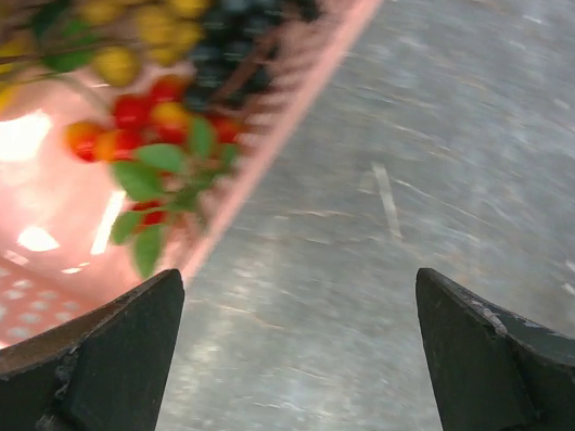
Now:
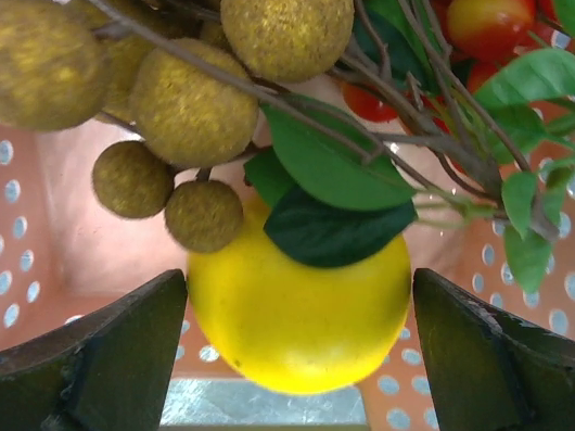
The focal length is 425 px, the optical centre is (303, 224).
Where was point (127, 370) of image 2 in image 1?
on the gripper
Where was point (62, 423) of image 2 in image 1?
on the gripper
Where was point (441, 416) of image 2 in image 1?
on the gripper
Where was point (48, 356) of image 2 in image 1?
on the gripper
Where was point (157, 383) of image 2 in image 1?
on the gripper
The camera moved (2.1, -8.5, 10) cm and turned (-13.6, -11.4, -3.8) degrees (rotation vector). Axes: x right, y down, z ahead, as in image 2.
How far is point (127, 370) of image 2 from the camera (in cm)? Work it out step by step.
In image 1: it moves with the camera, so can't triangulate
Depth ≈ 9.9 cm
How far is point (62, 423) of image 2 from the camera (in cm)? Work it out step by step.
In image 1: it moves with the camera, so can't triangulate
Depth ≈ 7.2 cm
